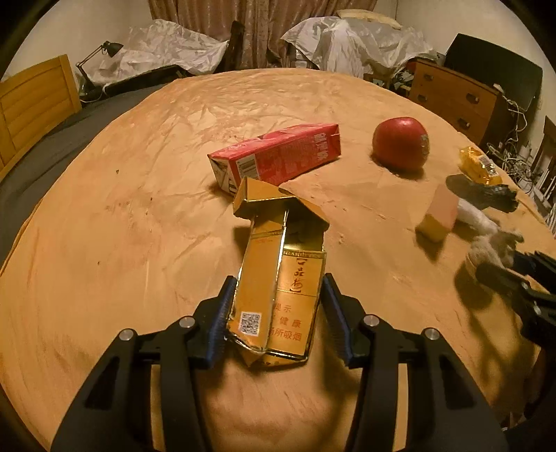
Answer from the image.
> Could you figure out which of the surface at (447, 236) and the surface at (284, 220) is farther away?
The surface at (447, 236)
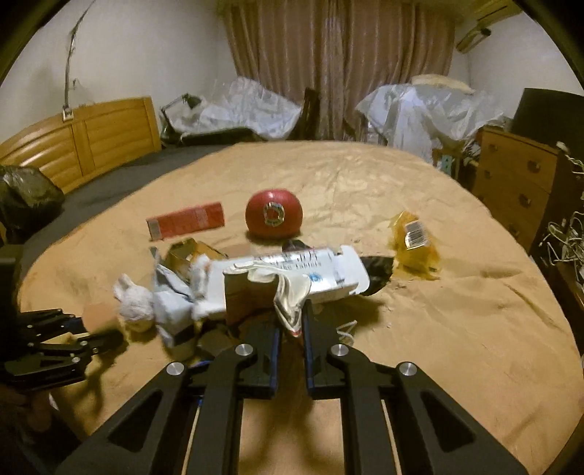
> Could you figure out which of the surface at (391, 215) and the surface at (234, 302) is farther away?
The surface at (391, 215)
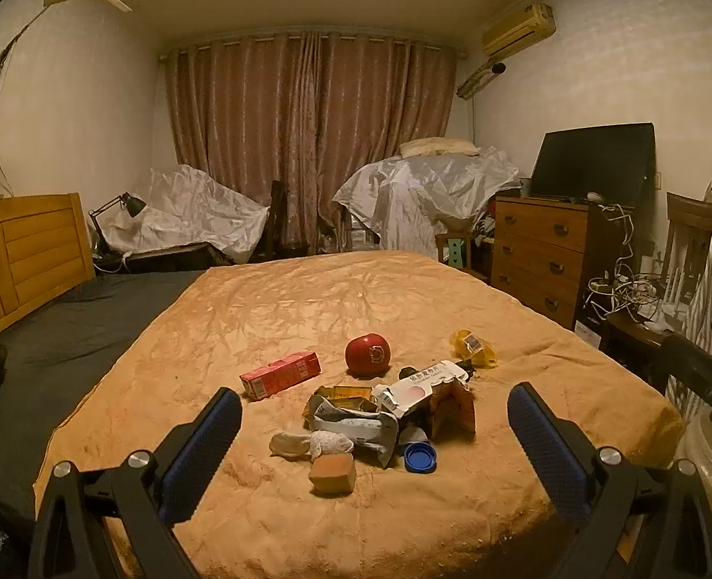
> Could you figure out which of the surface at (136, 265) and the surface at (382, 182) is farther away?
The surface at (382, 182)
